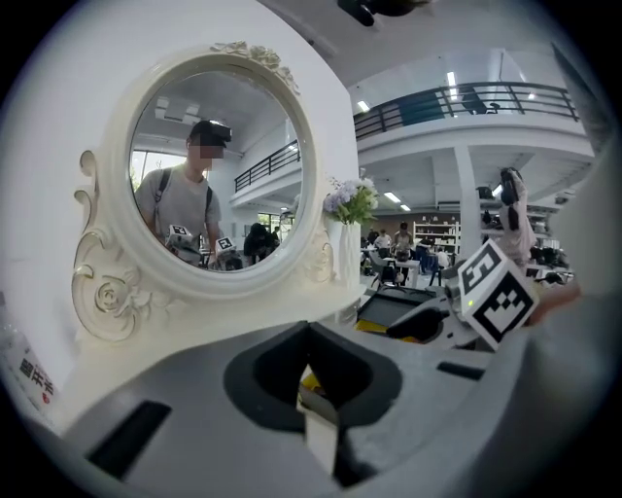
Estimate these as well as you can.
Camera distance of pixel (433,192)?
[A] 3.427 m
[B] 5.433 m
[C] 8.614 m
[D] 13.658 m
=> [A]
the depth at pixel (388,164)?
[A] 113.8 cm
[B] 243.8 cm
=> [B]
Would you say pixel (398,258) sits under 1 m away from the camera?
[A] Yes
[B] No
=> [B]
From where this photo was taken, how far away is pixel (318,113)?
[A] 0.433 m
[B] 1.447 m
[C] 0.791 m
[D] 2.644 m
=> [A]
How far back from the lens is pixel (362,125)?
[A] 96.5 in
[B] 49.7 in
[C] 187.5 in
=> [A]
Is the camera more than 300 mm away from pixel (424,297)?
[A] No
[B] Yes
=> [B]
